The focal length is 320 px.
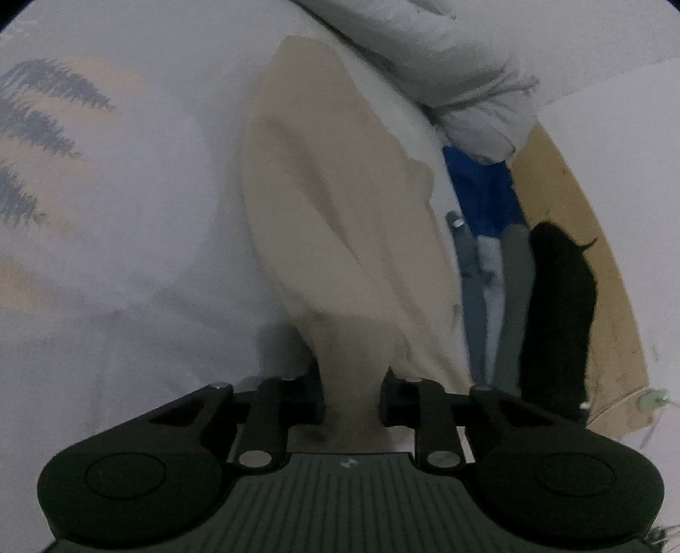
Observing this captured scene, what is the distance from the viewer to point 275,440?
0.223 ft

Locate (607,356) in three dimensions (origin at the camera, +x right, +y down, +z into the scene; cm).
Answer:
(79.8, 20.5, 73.7)

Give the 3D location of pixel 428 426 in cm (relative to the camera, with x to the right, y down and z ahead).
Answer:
(1.9, 3.4, 7.3)

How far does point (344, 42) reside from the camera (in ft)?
1.536

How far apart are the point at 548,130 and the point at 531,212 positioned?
46.8cm

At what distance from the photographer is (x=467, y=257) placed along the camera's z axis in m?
0.508

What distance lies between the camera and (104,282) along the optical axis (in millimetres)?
97

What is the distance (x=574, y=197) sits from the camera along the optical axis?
0.934m

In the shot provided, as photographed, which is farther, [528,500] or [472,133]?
[472,133]

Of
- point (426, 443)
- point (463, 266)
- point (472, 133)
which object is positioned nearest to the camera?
point (426, 443)

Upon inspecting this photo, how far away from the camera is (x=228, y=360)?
0.138m

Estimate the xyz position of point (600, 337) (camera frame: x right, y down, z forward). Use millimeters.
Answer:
(788, 147, 770)

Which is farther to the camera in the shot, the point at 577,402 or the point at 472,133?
the point at 472,133

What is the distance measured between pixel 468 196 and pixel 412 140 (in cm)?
23.2

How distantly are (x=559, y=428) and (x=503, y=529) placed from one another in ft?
0.112

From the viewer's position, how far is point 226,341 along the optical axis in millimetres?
140

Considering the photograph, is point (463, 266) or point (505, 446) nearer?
point (505, 446)

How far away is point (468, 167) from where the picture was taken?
2.415 feet

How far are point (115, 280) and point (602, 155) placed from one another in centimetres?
146.7

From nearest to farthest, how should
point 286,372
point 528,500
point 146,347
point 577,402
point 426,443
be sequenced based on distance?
point 528,500 < point 426,443 < point 146,347 < point 286,372 < point 577,402

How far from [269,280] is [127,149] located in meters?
0.107

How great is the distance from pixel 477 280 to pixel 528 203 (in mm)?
820

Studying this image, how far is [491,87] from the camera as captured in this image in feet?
2.158
